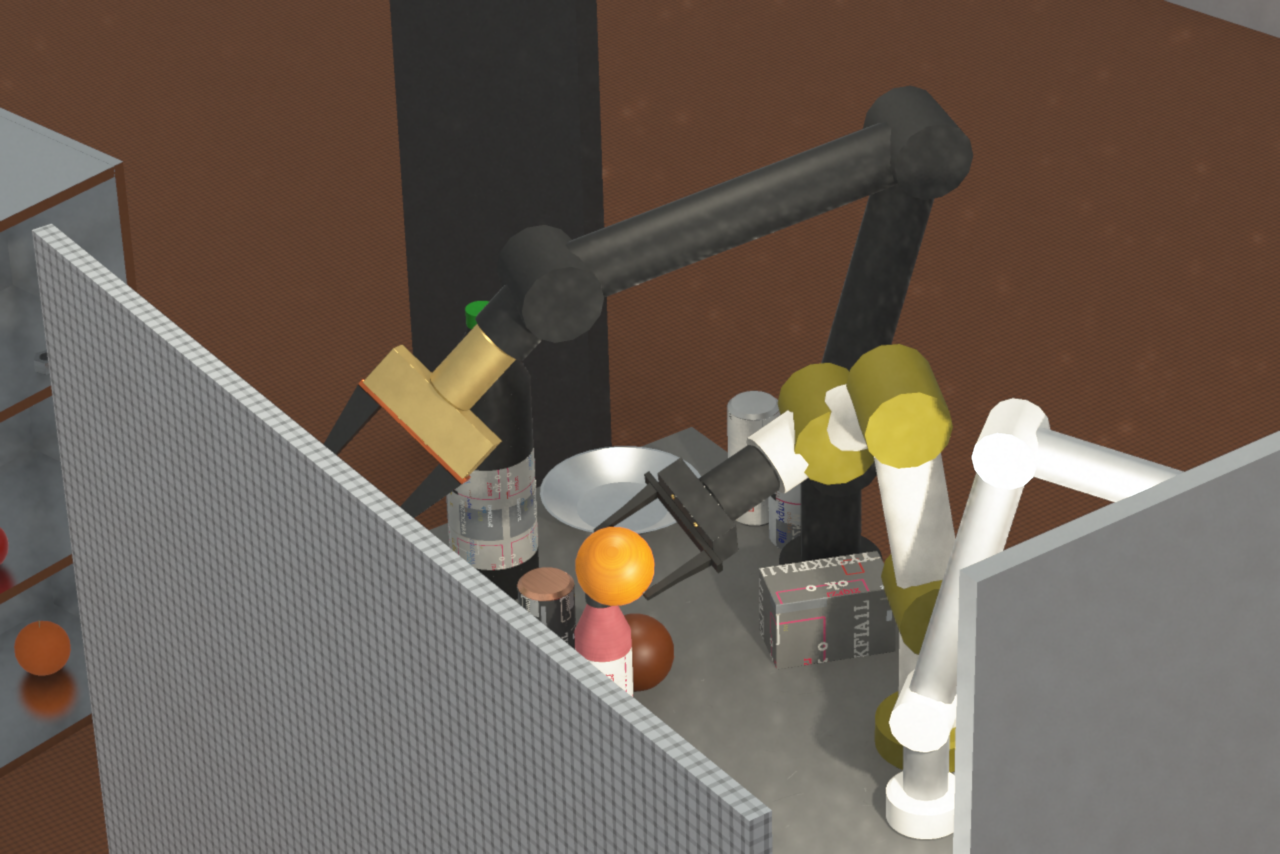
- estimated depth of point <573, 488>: 3.9 m
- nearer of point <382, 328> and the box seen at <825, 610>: the box seen at <825, 610>
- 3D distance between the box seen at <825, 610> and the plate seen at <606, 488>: 0.4 m
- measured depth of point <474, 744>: 3.0 m
